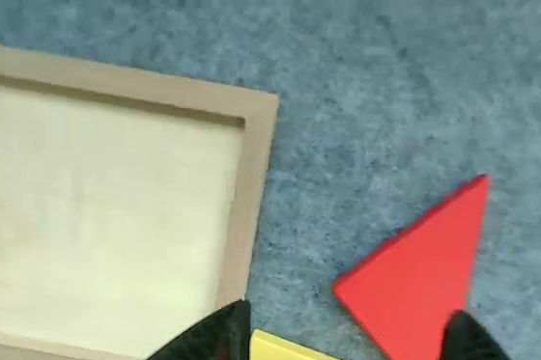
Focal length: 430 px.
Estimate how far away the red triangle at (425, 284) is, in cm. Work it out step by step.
Physical span ≈ 4.3 cm
Opposite edges: (354, 267), (466, 295)
Apparent span = √((466 - 354)² + (295 - 267)²) = 115 px
Distance = focal length × physical span / apparent span = 430 × 4.3 / 115 = 16.1 cm
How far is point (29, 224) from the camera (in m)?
0.173
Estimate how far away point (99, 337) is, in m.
0.179
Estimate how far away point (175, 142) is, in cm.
16.2
